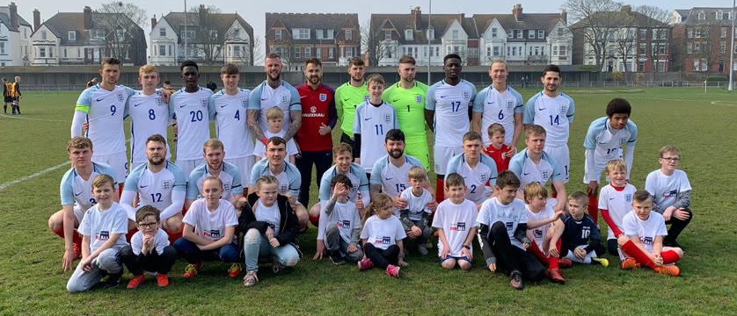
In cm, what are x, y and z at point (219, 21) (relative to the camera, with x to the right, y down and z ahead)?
(-1803, -1653, 7006)

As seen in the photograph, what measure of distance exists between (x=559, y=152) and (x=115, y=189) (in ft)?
15.5

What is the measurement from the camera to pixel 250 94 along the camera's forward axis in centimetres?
683

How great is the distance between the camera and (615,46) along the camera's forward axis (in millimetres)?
73119

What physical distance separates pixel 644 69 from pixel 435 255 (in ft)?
274

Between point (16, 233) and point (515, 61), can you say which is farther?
point (515, 61)

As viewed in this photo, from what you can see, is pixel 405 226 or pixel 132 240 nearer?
pixel 132 240

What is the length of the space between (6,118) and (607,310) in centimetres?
2439

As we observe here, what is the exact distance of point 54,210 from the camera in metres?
7.73

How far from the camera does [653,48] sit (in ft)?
254

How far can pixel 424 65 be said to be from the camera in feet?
230

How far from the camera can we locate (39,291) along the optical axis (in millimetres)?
4691

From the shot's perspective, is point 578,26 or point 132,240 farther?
point 578,26

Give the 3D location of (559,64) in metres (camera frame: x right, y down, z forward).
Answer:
(23.99, -11.76, 73.26)

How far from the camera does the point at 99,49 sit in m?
74.6

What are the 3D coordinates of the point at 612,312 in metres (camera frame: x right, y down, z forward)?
(1.77, 1.13, 4.26)

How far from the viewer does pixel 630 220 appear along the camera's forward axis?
17.9 ft

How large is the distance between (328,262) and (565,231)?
88.4 inches

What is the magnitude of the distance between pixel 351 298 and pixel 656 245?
2.86 m

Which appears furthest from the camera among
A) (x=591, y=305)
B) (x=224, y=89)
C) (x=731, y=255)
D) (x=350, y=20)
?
(x=350, y=20)

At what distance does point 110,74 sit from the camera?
6319mm

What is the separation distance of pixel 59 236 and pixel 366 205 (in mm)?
3237

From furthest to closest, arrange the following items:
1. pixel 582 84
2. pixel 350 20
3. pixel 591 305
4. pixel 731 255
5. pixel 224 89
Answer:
1. pixel 350 20
2. pixel 582 84
3. pixel 224 89
4. pixel 731 255
5. pixel 591 305
